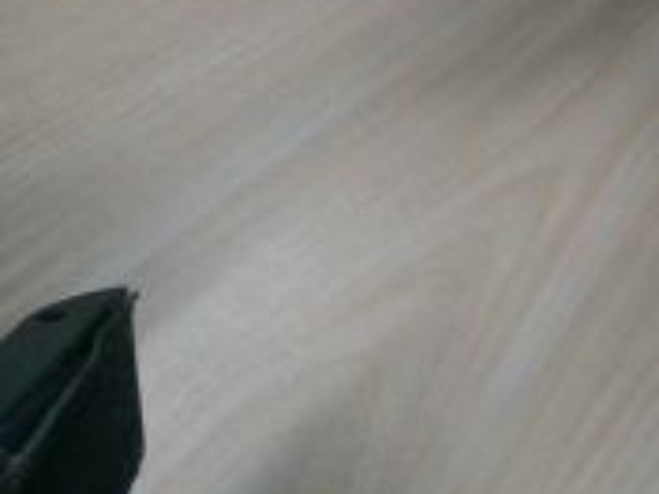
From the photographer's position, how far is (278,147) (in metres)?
0.193

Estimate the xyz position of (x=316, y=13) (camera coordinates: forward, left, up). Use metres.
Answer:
(0.224, 0.003, 0.064)

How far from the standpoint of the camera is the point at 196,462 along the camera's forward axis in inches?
5.73

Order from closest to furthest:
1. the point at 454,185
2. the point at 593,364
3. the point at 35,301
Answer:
1. the point at 35,301
2. the point at 593,364
3. the point at 454,185

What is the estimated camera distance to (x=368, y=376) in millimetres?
163

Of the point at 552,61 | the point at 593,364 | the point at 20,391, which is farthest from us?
the point at 552,61

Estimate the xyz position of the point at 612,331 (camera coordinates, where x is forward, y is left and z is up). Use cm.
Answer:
(18.4, -6.5, -1.9)

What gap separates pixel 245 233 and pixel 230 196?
0.010 meters

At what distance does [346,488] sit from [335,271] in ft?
0.157

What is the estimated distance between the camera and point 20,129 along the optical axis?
17.9cm

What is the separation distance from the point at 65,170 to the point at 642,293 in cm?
13.5

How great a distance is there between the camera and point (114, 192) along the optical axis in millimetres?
175

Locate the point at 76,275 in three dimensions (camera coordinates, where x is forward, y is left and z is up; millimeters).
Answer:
(162, 49, -6)

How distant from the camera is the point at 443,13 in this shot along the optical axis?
0.237 metres

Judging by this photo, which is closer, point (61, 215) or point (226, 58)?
point (61, 215)

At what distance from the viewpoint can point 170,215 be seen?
0.175 m

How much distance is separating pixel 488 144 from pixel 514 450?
0.275 feet

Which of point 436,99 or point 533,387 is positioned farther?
point 436,99

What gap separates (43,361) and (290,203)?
10.8 cm

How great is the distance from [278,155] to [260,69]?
0.028 meters

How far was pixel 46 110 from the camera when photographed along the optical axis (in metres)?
0.183

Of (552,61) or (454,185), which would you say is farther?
(552,61)

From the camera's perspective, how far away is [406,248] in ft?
0.604
